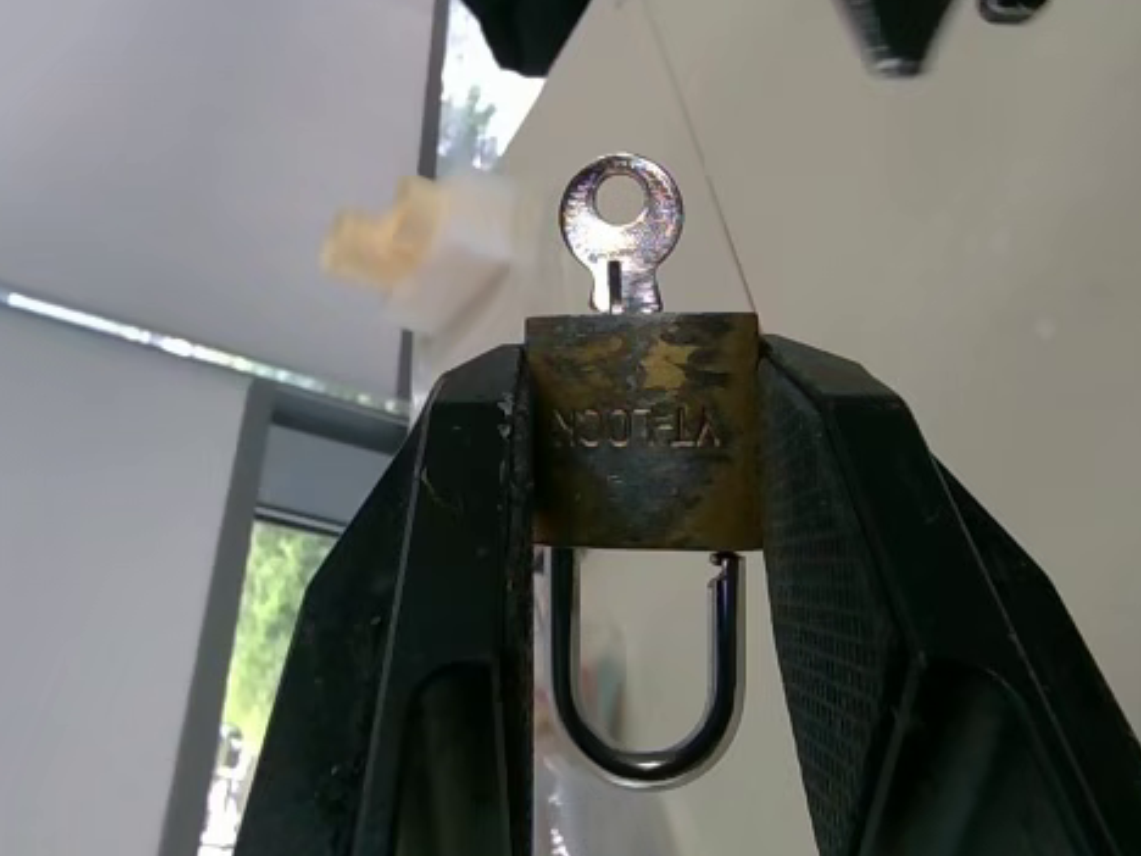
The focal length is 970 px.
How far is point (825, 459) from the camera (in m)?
0.07
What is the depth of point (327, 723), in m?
0.06
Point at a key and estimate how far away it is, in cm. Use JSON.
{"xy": [622, 228], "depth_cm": 11.0}
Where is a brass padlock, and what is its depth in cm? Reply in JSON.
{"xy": [637, 428], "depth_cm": 9.4}
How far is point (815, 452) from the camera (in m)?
0.07
